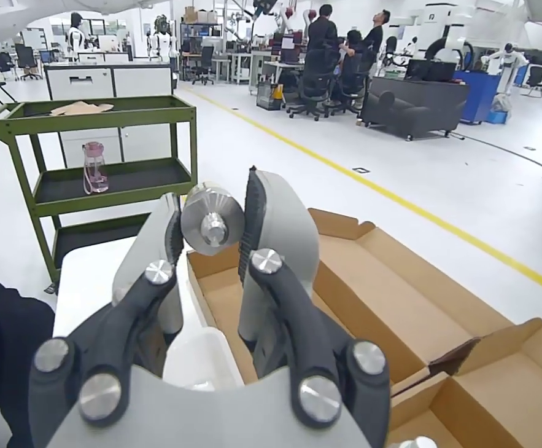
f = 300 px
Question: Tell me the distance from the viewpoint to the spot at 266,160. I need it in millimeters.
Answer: Around 2615mm.

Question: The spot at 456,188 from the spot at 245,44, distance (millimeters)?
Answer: 4790mm

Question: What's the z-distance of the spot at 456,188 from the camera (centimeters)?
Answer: That's 235.4cm.

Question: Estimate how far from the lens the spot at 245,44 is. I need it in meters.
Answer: The spot at 245,44 sits about 5.373m away.

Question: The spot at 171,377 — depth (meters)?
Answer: Estimated at 0.366m.

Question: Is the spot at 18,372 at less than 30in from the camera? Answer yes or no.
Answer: yes

